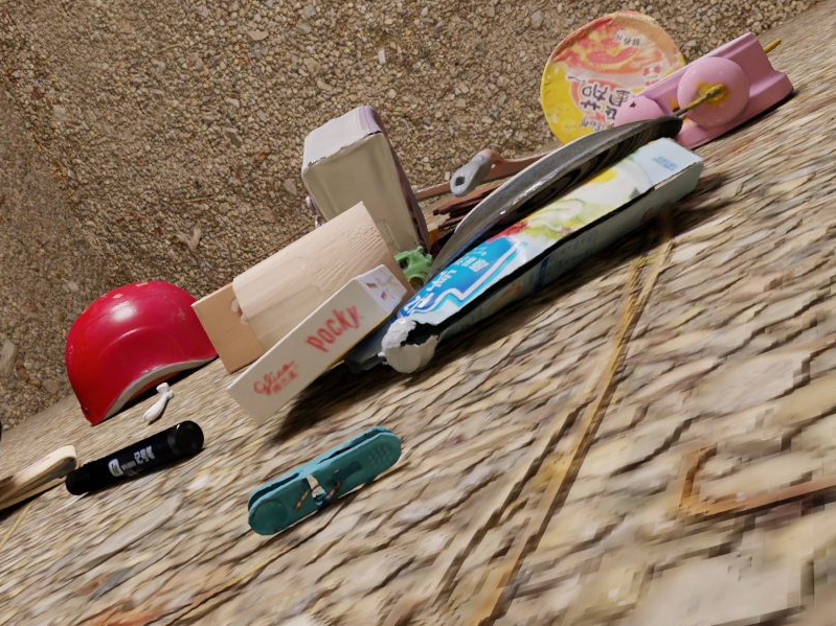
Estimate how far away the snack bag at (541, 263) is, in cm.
48.7
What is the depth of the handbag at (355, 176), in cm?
91.6
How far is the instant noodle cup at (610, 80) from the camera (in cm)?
95.7
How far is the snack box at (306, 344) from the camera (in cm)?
52.9
